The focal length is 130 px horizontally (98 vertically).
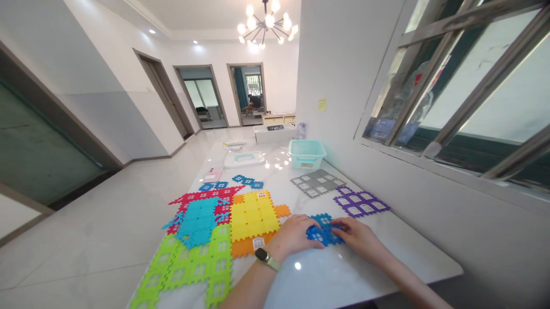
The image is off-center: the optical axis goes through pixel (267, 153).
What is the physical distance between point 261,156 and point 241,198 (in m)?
0.40

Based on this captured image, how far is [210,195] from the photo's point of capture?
0.55 meters

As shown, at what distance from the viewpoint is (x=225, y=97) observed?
12.148 feet

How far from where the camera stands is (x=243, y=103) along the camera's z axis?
677.1 cm

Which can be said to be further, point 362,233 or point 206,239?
point 206,239

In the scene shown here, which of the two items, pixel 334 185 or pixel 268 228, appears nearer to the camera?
pixel 268 228

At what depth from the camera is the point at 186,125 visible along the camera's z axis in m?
3.66

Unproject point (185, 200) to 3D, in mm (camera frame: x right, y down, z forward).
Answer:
(-333, 252, 538)

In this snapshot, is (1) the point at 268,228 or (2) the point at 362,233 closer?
(2) the point at 362,233

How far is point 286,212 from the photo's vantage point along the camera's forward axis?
0.45 m

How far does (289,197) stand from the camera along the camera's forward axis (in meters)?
0.51

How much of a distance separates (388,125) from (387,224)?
40.3 centimetres

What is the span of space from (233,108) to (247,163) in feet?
12.36

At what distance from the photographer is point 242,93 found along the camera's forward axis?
21.227ft

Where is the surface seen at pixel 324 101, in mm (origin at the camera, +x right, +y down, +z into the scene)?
(290, -352, 682)

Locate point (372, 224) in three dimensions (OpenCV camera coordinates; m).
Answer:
(0.313, 0.279, 0.396)

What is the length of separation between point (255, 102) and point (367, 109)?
19.246 feet

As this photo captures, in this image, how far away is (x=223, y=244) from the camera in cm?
36.5

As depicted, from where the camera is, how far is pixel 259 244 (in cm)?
35.9

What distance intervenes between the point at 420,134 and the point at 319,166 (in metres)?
0.38

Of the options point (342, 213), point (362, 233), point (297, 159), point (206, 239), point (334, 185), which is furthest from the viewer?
point (297, 159)

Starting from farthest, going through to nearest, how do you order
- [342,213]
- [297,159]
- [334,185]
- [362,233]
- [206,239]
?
[297,159]
[334,185]
[342,213]
[206,239]
[362,233]

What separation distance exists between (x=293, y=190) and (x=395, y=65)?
0.59 metres
